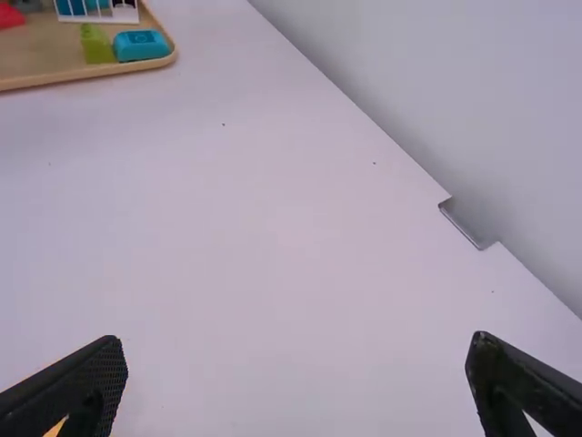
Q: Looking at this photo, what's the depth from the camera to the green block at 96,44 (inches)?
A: Roughly 15.9 in.
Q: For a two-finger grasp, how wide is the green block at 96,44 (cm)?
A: I'd estimate 3.2 cm.
